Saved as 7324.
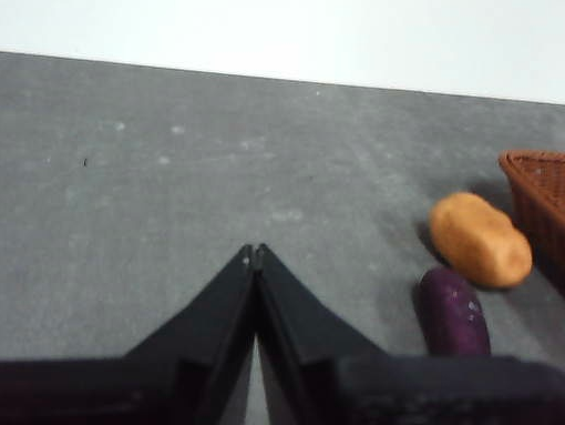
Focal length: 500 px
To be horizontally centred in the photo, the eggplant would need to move left.
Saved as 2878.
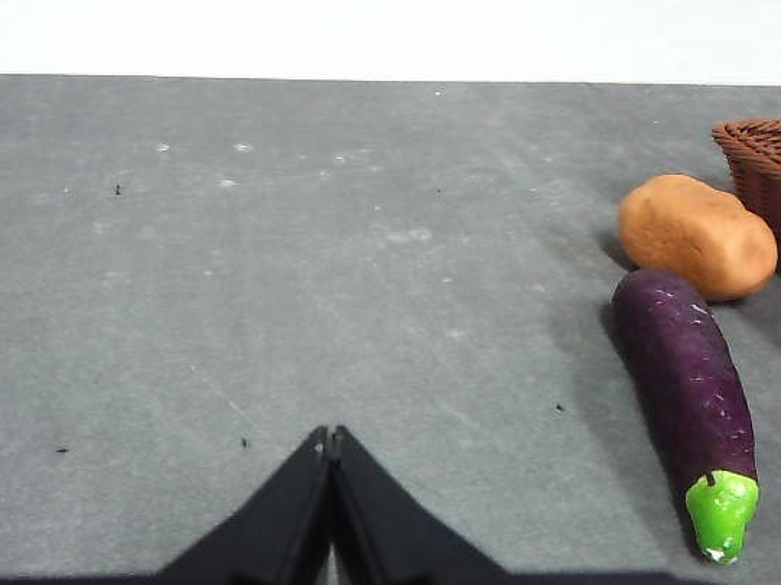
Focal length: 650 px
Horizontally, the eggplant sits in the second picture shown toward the right.
